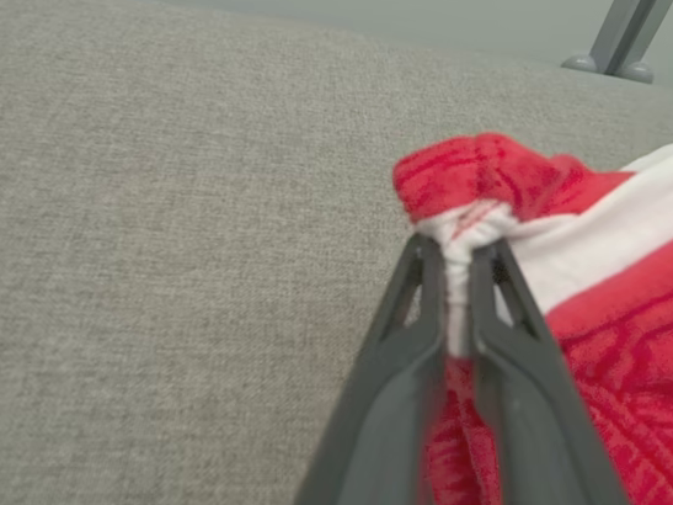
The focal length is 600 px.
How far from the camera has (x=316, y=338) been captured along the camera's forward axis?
0.510ft

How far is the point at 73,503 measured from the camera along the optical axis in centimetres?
12.6

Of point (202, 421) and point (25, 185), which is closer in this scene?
point (202, 421)

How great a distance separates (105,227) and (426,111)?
12.4cm

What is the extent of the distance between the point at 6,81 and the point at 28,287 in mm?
92

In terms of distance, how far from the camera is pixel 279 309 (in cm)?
16.0

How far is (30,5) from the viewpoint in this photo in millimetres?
255

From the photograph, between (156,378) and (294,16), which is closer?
(156,378)

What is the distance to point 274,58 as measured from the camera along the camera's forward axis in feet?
0.850

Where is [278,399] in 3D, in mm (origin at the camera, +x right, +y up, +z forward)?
(-12, -33, 143)

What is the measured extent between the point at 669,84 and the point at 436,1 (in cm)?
28.7

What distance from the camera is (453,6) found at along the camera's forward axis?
0.538 meters

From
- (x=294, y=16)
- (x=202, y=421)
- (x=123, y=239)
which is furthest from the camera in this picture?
(x=294, y=16)

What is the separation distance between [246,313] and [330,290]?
2.2cm

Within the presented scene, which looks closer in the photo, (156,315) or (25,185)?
(156,315)

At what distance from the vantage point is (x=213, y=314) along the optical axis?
157mm

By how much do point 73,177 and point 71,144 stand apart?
16 mm

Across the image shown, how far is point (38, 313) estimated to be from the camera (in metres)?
0.153

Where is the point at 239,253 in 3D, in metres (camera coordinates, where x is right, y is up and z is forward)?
(-0.025, 0.000, 0.172)

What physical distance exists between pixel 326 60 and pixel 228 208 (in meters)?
0.111

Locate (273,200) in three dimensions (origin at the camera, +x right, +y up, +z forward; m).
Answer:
(-0.018, 0.016, 0.188)

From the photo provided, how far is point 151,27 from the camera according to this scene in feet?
0.840

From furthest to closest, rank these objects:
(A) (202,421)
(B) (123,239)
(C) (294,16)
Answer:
(C) (294,16) > (B) (123,239) > (A) (202,421)
